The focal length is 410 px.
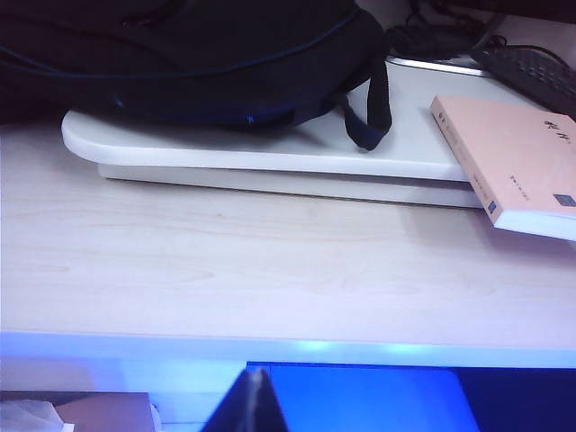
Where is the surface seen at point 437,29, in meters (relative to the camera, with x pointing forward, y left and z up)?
(0.665, -0.230, 0.304)

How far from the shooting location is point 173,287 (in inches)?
11.22

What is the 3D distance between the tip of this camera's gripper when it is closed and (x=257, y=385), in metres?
0.008

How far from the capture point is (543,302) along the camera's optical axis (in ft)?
1.09

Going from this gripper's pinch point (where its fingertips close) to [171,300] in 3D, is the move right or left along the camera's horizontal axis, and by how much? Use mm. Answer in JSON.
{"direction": "left", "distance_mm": 75}

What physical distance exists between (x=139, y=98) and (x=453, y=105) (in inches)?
12.36

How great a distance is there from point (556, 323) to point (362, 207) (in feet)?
0.60

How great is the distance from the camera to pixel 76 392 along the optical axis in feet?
1.39

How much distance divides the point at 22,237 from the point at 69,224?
3.1cm

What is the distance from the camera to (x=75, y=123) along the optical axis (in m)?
0.34

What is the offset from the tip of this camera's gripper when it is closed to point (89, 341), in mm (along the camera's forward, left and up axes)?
(156, 117, -38)

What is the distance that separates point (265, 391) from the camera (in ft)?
0.28

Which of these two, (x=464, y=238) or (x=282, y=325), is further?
(x=464, y=238)

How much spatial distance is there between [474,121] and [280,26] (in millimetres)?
214

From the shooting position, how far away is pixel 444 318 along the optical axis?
11.94 inches

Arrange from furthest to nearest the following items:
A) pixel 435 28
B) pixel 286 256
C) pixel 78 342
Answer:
pixel 435 28 > pixel 286 256 > pixel 78 342

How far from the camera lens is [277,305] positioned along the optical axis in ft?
0.94

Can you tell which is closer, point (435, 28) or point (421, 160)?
point (421, 160)

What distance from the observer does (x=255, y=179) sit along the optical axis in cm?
37.4

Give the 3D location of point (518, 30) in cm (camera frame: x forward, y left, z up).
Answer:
(68.8, -37.4, 31.4)

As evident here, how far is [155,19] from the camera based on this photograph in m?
0.38

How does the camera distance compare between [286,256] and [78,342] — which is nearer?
[78,342]

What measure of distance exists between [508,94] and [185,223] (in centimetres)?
47.7

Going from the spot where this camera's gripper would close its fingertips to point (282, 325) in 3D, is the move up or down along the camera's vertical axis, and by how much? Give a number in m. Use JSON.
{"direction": "down", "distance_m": 0.035}

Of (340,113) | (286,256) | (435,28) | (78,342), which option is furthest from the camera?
(435,28)

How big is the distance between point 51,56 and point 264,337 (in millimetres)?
269

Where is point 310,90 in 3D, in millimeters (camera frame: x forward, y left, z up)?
(313, -11, 97)
